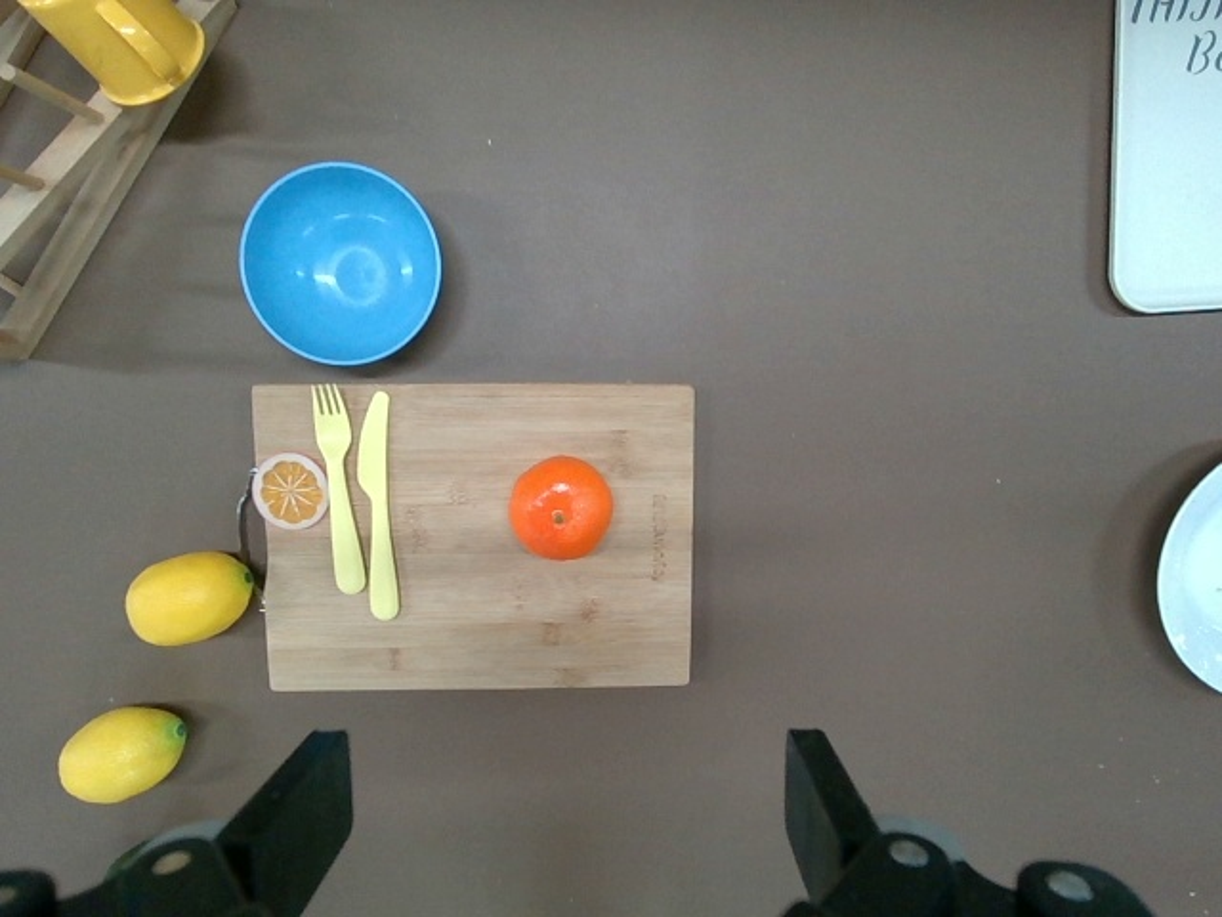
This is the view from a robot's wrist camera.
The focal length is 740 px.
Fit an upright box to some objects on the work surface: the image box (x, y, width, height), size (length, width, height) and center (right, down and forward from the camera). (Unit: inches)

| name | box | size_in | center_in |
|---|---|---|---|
| yellow lemon | [126, 552, 128, 94] | [3.1, 2.4, 2.0] | [-12.0, 3.9, 21.6] |
| yellow lemon | [59, 707, 128, 97] | [2.8, 2.3, 2.3] | [-14.2, 8.5, 21.9] |
| blue bowl | [239, 162, 202, 203] | [5.2, 5.0, 2.0] | [-7.4, -5.3, 20.9] |

